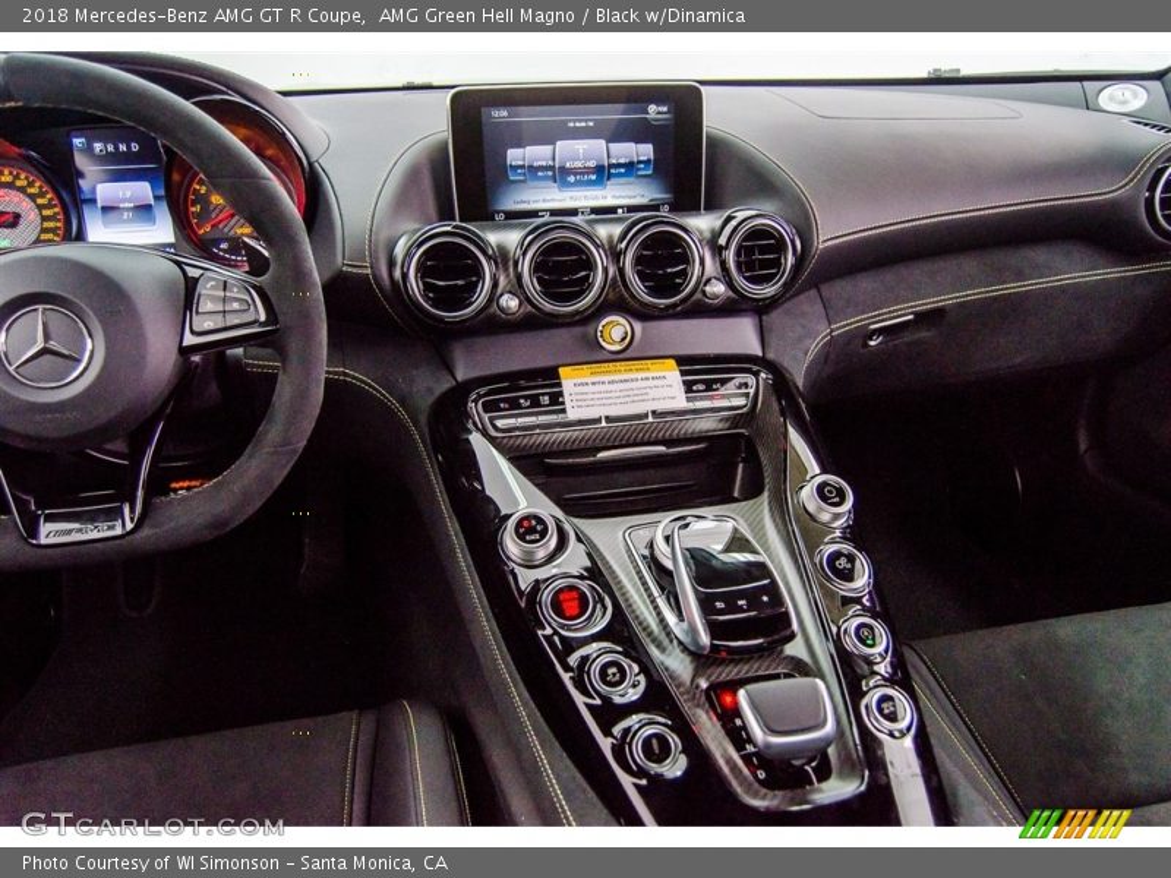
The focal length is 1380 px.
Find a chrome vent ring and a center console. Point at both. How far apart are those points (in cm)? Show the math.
Chrome vent ring: at (450, 274), depth ≈ 114.0 cm
Center console: at (653, 463), depth ≈ 117.9 cm
Gap across the image ≈ 23.1 cm
Depth gap = 117.9 - 114.0 = 3.9 cm
Straight-line distance = √(gap across the image² + depth gap²) = √(23.1² + 3.9²) = 23.4 cm
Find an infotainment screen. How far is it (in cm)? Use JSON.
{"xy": [577, 151], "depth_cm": 118.6}
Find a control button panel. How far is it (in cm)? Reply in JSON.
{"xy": [555, 414], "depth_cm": 115.6}
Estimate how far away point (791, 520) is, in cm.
111.4
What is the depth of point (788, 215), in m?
1.233
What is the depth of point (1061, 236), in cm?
136.4
